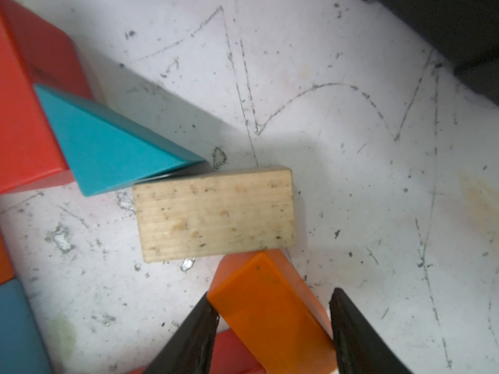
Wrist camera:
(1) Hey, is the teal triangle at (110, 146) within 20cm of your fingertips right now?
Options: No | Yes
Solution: Yes
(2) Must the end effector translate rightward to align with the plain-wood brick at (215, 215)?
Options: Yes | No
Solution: No
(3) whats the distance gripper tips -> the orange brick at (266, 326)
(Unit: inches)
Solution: 0.4in
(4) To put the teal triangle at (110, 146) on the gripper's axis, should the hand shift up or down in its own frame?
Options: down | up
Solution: up
